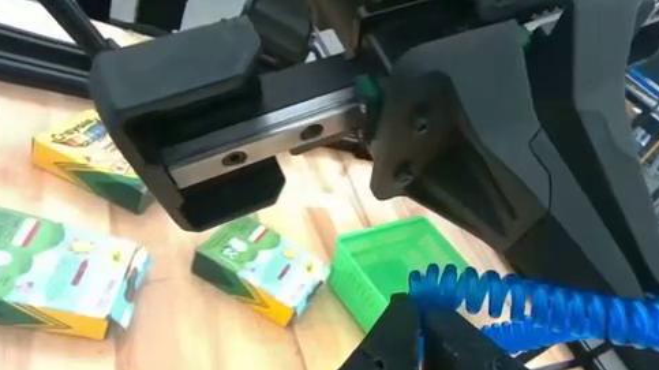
For alignment with the green basket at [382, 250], is a rightward move of the end effector required? Format: JSON Answer: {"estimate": false}
how far do the fingers have to go forward to get to the green basket
I need it in centimeters. Format: JSON Answer: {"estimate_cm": 36.3}
How far ahead of your fingertips is the blue-and-yellow crayon box at [253, 262], counting only the way the gripper faces? I need it in centimeters. Format: JSON Answer: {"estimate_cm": 25.7}
How far left or right should I steer the arm to line up with the blue-and-yellow crayon box at [253, 262]? I need it in centimeters. Format: JSON Use signs: + is right. Answer: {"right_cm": -12.4}
